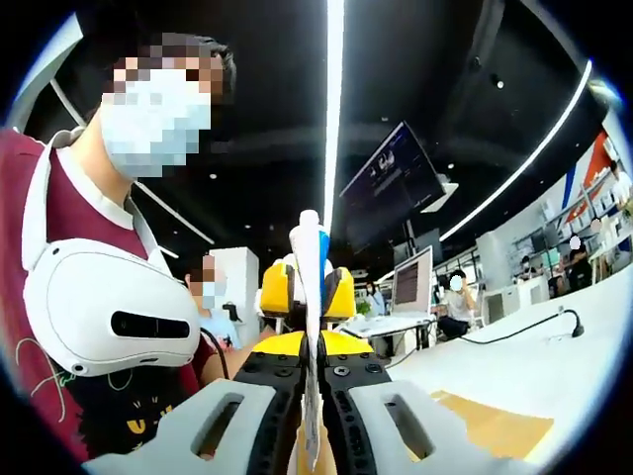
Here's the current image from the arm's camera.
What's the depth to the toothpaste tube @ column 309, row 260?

Roughly 12 centimeters.

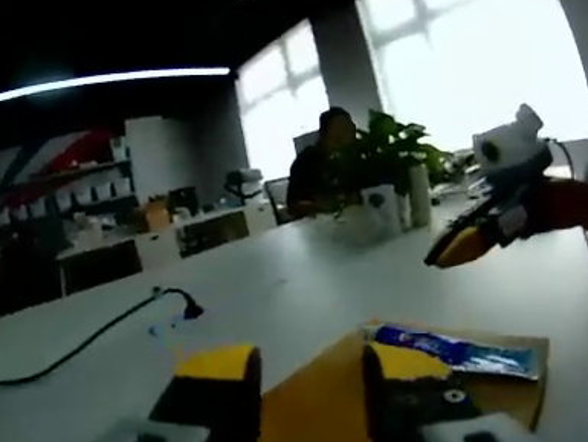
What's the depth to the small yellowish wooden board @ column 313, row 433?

Roughly 20 centimeters.

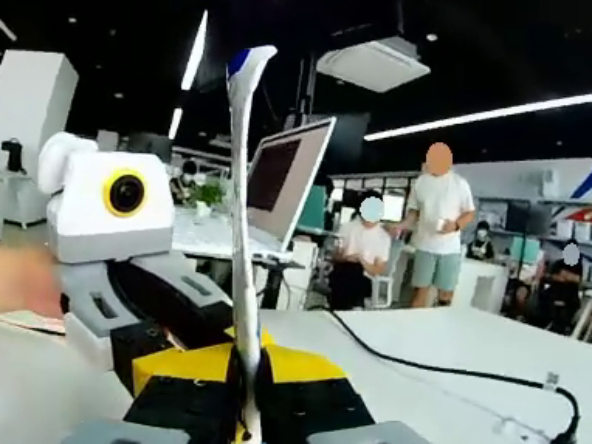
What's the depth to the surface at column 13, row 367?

Roughly 19 centimeters.

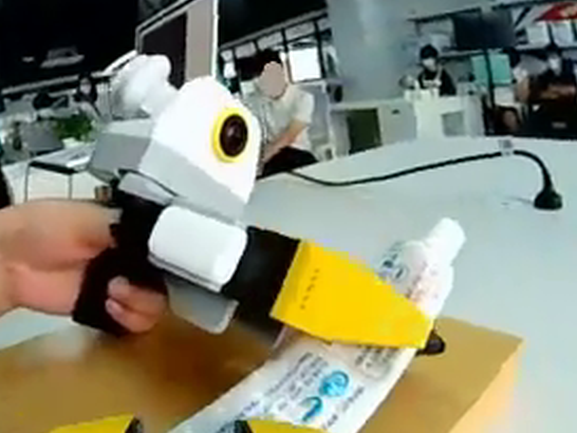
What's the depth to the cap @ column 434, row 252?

Roughly 15 centimeters.

